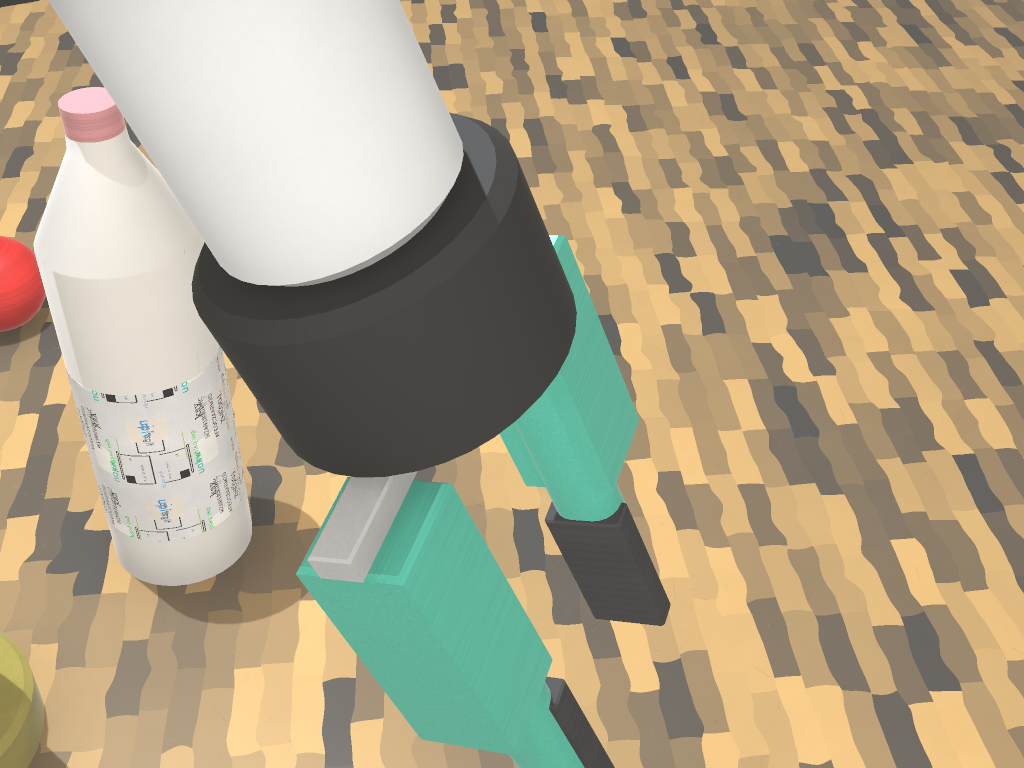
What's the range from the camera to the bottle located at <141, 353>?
around 678 mm
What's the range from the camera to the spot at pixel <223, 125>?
around 168 mm
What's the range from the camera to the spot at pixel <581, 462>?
around 271 mm
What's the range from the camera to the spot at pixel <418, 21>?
around 1487 mm
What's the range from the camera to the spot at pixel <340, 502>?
around 209 mm
